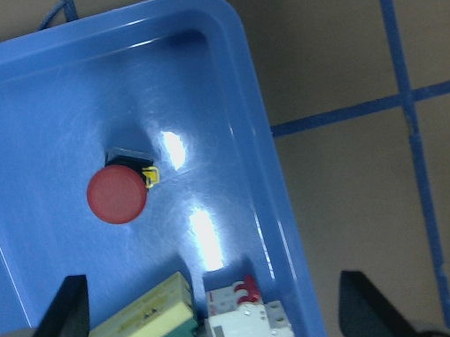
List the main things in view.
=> blue tray, round red object, yellowish and green block, white and red object, blue lines, dark gripper tips
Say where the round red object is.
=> The round red object is in the blue tray.
What offset, measured in the gripper's frame, separates the fingertips from the point at column 121, row 189? Give it in meters. Roughly is fine.
=> 0.05 left, 0.01 up, 0.09 forward
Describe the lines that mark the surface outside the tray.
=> Blue lines cross each other on the brownish-grey surface.
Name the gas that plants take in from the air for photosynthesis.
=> Plants take in carbon dioxide for photosynthesis.
Move the jaws to point at the blue tray at column 27, row 125: how far each way? Give it in meters. Roughly is fine.
=> 0.13 left, 0.05 up
